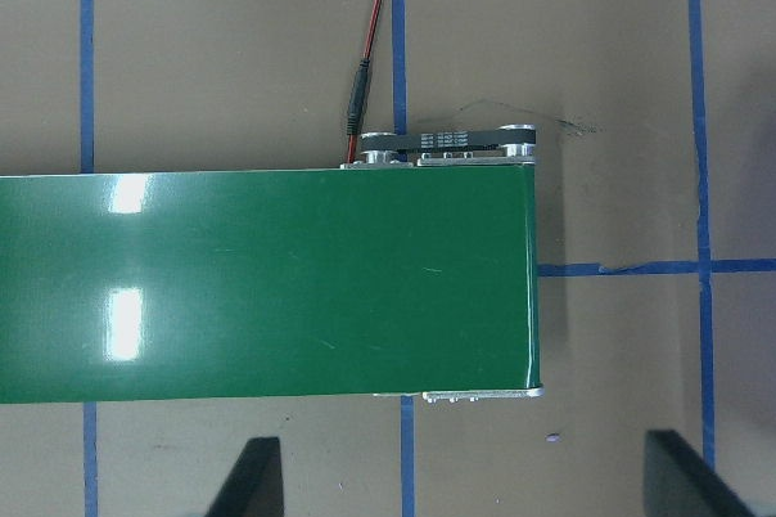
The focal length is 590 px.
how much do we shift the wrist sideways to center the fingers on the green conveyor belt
Left by 11.8 centimeters

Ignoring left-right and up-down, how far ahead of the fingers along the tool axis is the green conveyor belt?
23.8 centimeters

